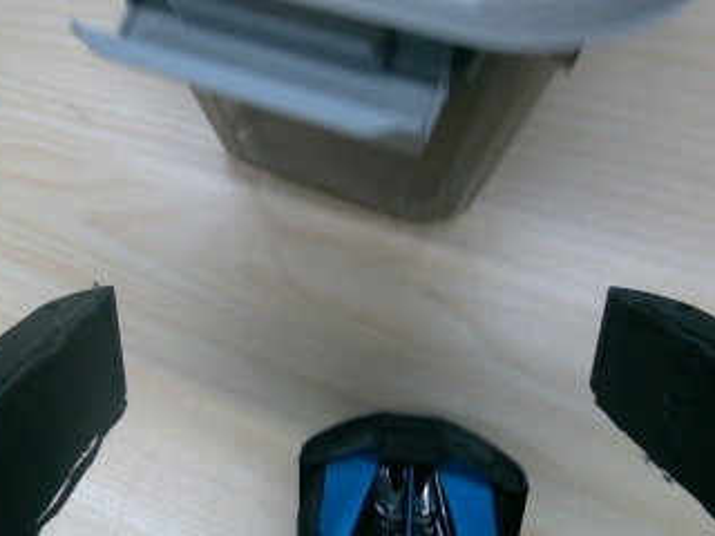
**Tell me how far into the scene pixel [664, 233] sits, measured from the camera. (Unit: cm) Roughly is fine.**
21 cm

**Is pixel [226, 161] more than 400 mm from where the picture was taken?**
No

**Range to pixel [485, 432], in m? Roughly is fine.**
0.18 m

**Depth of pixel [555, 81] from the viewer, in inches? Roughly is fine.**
10 in

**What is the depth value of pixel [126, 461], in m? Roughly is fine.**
0.18 m

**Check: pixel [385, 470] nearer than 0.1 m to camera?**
No

